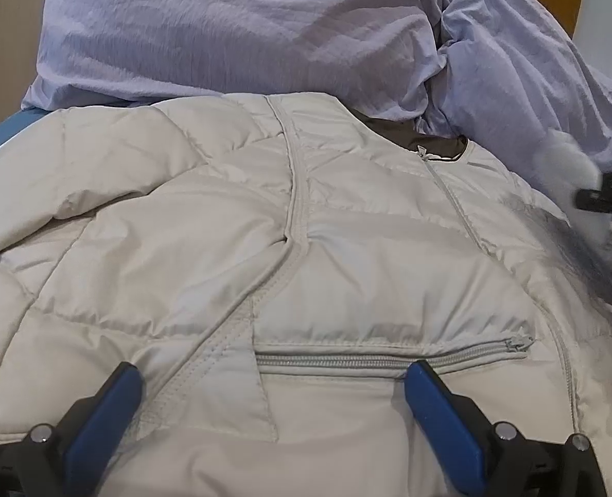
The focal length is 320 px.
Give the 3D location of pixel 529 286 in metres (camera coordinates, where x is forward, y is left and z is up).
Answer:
(0.170, -0.149, -0.021)

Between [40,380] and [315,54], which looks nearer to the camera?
[40,380]

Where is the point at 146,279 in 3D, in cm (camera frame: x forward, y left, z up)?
(11.6, 6.5, -1.2)

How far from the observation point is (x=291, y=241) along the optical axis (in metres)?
0.146

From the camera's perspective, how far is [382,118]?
15.70 inches

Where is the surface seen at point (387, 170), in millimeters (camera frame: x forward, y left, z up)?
(265, -72, 69)

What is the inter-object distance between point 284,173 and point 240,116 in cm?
10.9

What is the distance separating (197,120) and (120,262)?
0.173 metres

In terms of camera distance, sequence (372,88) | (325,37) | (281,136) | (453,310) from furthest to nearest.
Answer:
(372,88)
(325,37)
(281,136)
(453,310)

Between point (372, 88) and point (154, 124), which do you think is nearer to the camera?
point (154, 124)

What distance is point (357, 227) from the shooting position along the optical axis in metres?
0.162

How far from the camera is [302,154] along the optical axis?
250 millimetres

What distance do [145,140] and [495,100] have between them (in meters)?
0.440

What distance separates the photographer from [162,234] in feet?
0.449

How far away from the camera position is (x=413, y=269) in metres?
0.134

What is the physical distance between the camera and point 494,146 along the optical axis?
393 millimetres

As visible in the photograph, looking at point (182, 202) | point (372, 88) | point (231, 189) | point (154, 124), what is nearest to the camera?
point (182, 202)

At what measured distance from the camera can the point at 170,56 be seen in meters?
0.312

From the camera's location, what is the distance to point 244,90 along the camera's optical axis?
35.2cm

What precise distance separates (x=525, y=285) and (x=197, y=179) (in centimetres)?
21.8

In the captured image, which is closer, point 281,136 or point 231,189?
point 231,189

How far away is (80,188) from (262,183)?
11.0 cm

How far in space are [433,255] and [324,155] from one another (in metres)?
0.145
